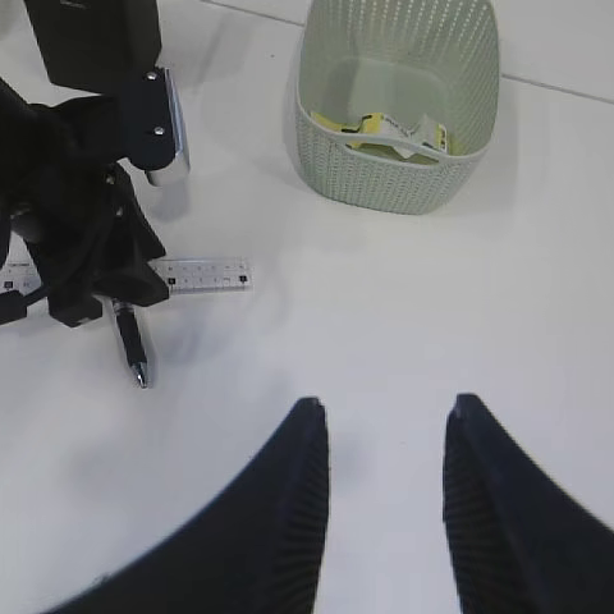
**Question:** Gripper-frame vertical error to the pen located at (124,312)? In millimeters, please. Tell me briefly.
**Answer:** You'd move 121 mm down.

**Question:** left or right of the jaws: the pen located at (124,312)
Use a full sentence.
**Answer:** To center on the pen located at (124,312), the arm must translate left.

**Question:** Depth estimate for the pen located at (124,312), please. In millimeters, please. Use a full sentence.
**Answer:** The pen located at (124,312) has a depth from the camera of 425 mm.

